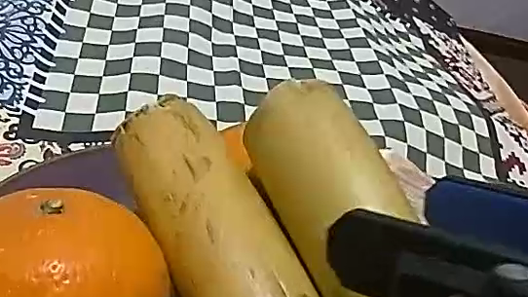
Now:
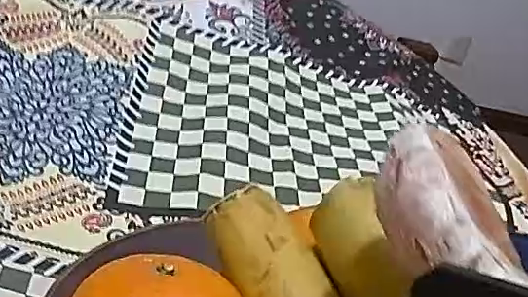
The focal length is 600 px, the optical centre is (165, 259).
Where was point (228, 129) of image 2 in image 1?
[164, 41]
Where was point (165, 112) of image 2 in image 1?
[92, 26]
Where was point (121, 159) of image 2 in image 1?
[39, 80]
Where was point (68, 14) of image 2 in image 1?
out of view
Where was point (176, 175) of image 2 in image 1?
[102, 94]
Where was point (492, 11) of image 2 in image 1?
out of view
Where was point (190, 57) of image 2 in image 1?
out of view
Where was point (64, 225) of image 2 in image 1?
out of view
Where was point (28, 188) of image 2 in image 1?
out of view
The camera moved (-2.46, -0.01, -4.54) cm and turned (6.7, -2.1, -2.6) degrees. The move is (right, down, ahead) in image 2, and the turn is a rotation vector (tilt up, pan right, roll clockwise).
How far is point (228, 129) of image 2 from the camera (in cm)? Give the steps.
Same point in image 1: (164, 41)
Lens distortion: too large to triangulate
Depth ≈ 37.5 cm
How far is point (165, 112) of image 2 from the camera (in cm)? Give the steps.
Same point in image 1: (92, 26)
Lens distortion: too large to triangulate
Depth ≈ 38.4 cm
